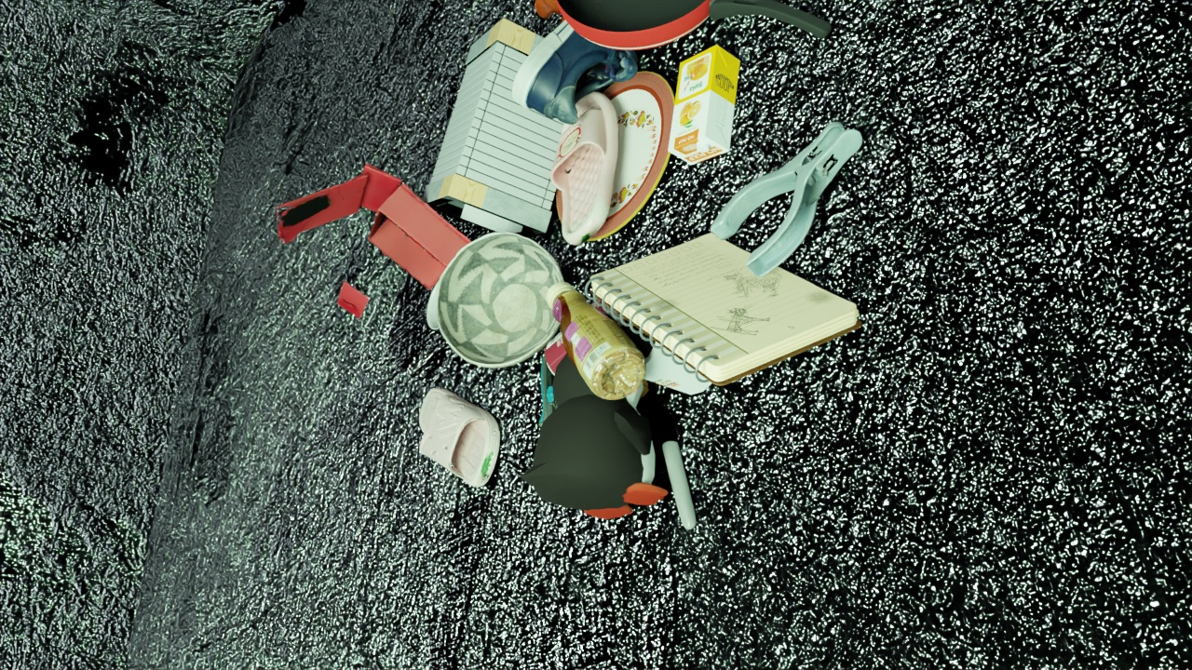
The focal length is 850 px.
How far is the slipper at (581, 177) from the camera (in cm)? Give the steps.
Edge pixels: (596, 91), (572, 245)
Real size parallel to the image plane ~ 19.8 cm
Size in the image = sqrt((596 - 572)**2 + (245 - 91)**2) = 156 px
Depth = focal length * real size / size in the image = 850 * 19.8 / 156 = 107.9 cm
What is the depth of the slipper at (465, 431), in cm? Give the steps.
Edge pixels: (418, 416), (497, 458)
Real size parallel to the image plane ~ 12.7 cm
Size in the image = sqrt((497 - 418)**2 + (458 - 416)**2) = 89 px
Depth = focal length * real size / size in the image = 850 * 12.7 / 89 = 121.3 cm
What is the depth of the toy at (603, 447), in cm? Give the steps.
Edge pixels: (566, 357), (566, 507)
Real size parallel to the image plane ~ 15.8 cm
Size in the image = 507 - 357 = 150 px
Depth = focal length * real size / size in the image = 850 * 15.8 / 150 = 89.5 cm
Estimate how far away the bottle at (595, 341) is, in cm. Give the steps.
Edge pixels: (546, 299), (644, 382)
Real size parallel to the image plane ~ 12.9 cm
Size in the image = sqrt((644 - 546)**2 + (382 - 299)**2) = 128 px
Depth = focal length * real size / size in the image = 850 * 12.9 / 128 = 85.7 cm
